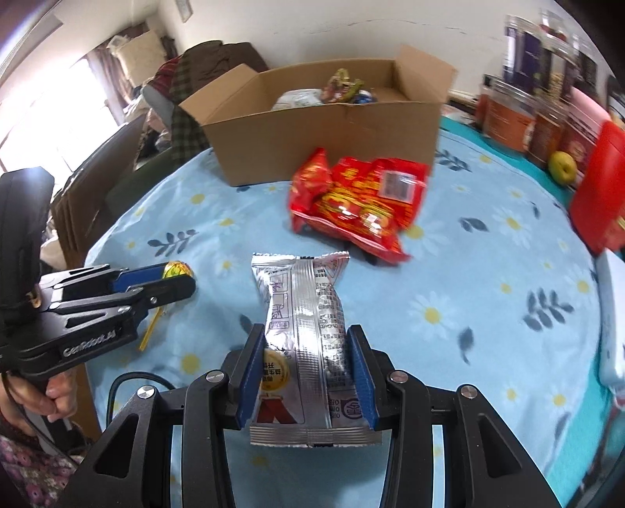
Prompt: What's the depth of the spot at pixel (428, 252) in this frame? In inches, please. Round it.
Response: roughly 7 in

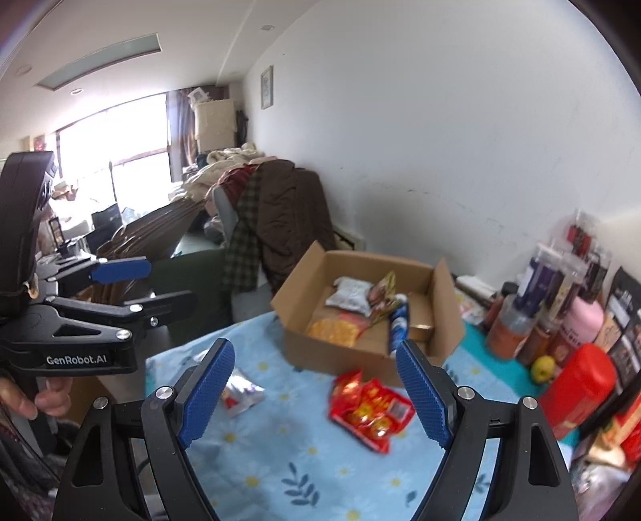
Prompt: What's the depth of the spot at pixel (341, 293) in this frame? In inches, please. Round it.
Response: roughly 18 in

